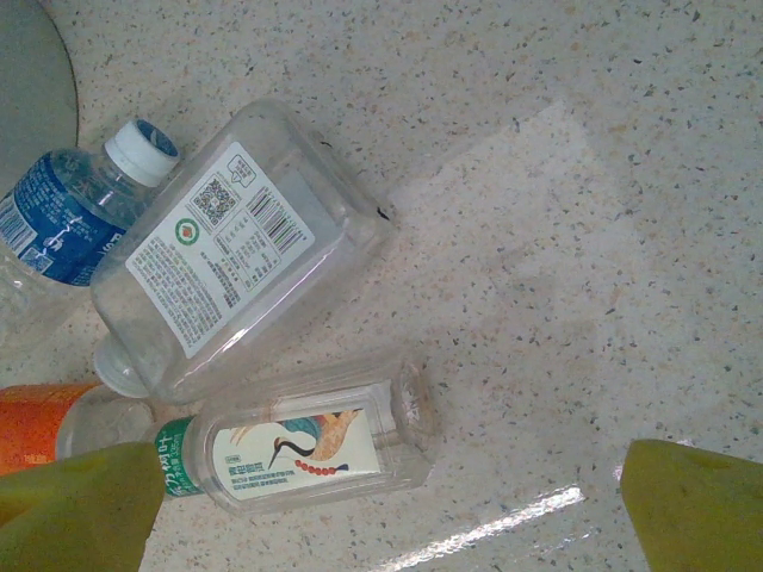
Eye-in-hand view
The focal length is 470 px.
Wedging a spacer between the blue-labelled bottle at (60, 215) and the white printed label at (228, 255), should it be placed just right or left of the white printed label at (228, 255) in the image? left
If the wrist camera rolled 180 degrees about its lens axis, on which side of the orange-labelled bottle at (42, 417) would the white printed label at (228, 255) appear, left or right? left
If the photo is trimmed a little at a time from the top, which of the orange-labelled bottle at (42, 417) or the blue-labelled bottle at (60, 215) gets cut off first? the blue-labelled bottle
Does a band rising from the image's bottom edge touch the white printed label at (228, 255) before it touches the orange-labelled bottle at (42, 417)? no
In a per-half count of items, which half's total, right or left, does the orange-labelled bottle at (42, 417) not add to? right
